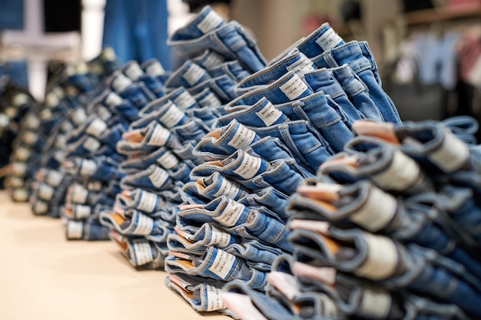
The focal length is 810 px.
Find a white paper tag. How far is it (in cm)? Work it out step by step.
Location: (378, 258)
Opposite edges: (375, 279), (382, 235)
Apparent size = sqrt((382 - 375)**2 + (279 - 235)**2) = 45 px
True size ~ 5.2 cm
Distance = focal length * true size / apparent size = 810 * 5.2 / 45 = 93.6 cm
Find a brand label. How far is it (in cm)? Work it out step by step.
Location: (293, 87)
Opposite edges: (284, 93), (303, 82)
Apparent size = sqrt((303 - 284)**2 + (93 - 82)**2) = 22 px
True size ~ 3.3 cm
Distance = focal length * true size / apparent size = 810 * 3.3 / 22 = 121.5 cm
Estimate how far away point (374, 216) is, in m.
0.966
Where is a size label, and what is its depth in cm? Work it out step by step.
Location: (222, 263)
Opposite edges: (219, 276), (225, 252)
Apparent size = sqrt((225 - 219)**2 + (276 - 252)**2) = 25 px
True size ~ 3.9 cm
Distance = focal length * true size / apparent size = 810 * 3.9 / 25 = 126.4 cm
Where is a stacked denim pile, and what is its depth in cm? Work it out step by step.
Location: (267, 160)
Opposite edges: (181, 294), (343, 43)
Apparent size = sqrt((343 - 181)**2 + (294 - 43)**2) = 299 px
True size ~ 46.7 cm
Distance = focal length * true size / apparent size = 810 * 46.7 / 299 = 126.5 cm
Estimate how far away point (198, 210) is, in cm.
127.4
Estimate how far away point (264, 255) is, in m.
1.237
